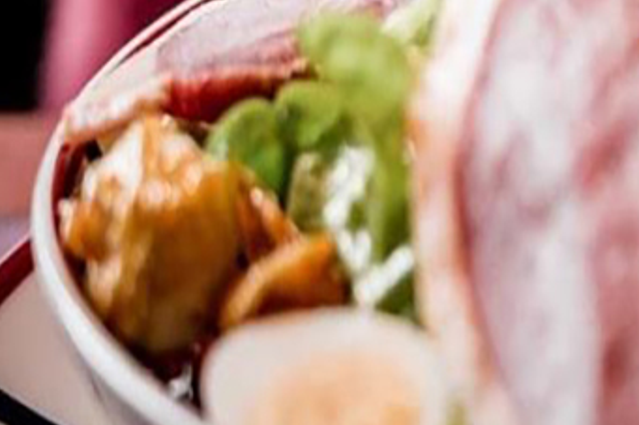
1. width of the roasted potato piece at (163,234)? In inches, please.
It's about 1.2 inches across.
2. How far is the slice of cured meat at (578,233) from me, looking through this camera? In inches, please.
The depth is 13.9 inches.
